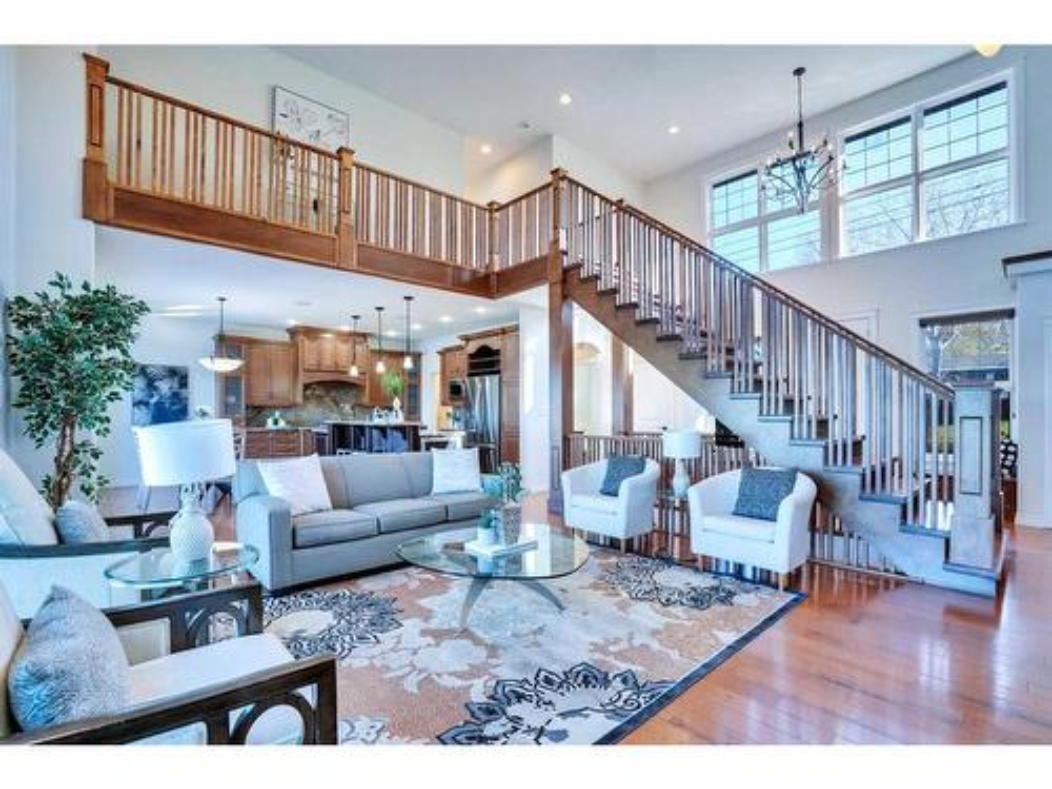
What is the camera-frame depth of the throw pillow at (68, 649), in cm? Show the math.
Edge pixels: (54, 585), (54, 726)
Physical size parallel to the image plane: about 30.1 cm
Apparent size = 726 - 585 = 141 px
Focal length: about 520 px
Distance = focal length * physical size / apparent size = 520 * 30.1 / 141 = 111.0 cm
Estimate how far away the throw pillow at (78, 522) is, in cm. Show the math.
Edge pixels: (54, 525), (107, 525)
Physical size parallel to the image plane: about 24.3 cm
Apparent size = 107 - 54 = 53 px
Distance = focal length * physical size / apparent size = 520 * 24.3 / 53 = 238.4 cm
